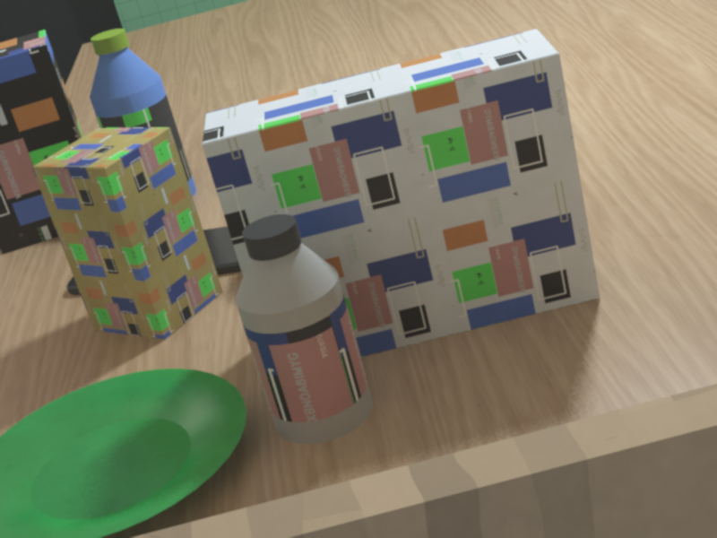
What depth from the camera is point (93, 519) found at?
642 millimetres

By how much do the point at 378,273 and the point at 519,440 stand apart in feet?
1.20

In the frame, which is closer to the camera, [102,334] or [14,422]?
[14,422]

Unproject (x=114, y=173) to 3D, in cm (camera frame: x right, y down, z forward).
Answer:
(-16.1, -6.3, 78.0)

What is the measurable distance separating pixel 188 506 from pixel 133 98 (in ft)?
1.54

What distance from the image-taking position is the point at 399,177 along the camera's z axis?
694 millimetres

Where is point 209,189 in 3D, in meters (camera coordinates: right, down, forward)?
(-0.136, -0.072, 1.079)

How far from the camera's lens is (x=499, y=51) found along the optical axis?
69.9cm

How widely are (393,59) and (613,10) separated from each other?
243 mm

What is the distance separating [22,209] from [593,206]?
501 millimetres

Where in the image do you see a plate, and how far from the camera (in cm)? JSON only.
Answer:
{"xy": [116, 453], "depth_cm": 70.3}

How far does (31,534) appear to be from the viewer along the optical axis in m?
0.63

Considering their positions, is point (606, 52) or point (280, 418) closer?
point (280, 418)

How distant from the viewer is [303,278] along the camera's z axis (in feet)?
2.09

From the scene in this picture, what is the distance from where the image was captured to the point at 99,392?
754 mm

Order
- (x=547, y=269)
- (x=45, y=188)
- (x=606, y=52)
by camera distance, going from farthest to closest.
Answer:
(x=606, y=52)
(x=45, y=188)
(x=547, y=269)

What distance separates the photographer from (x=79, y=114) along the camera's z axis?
4.645 feet

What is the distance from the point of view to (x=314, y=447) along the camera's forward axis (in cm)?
66.6
